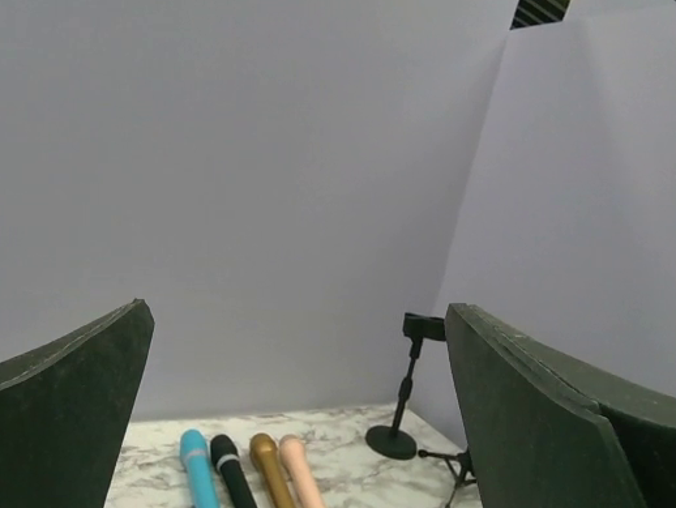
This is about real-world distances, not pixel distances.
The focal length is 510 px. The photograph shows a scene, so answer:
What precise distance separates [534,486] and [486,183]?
1.168 meters

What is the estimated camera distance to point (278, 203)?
0.975m

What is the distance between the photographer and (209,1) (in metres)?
0.811

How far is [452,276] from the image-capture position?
125.2cm

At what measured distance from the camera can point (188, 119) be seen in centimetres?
84.3

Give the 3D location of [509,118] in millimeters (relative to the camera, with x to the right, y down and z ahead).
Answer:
(387, -307, 1162)

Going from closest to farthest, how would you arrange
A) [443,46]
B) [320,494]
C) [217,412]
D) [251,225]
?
[320,494] < [251,225] < [217,412] < [443,46]

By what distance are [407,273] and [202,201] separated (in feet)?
1.734

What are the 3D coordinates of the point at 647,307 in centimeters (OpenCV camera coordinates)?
(53.5, 9.2, 89.1)

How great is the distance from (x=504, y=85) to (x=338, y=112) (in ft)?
1.452

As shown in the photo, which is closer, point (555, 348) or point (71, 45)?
point (71, 45)

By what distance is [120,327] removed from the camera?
0.418ft

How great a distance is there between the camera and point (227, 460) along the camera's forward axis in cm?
81.9

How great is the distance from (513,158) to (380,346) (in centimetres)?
52.6

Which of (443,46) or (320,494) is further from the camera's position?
(443,46)

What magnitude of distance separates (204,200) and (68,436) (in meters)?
0.824

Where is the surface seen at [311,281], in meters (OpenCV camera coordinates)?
(-0.056, 0.057, 1.063)

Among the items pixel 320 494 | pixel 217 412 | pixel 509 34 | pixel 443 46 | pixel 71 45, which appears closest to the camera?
pixel 71 45

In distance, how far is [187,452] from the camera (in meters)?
0.820

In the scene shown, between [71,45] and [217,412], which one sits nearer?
[71,45]

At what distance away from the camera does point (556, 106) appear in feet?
3.519

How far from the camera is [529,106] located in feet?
3.692

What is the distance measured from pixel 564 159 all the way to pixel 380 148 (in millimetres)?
373
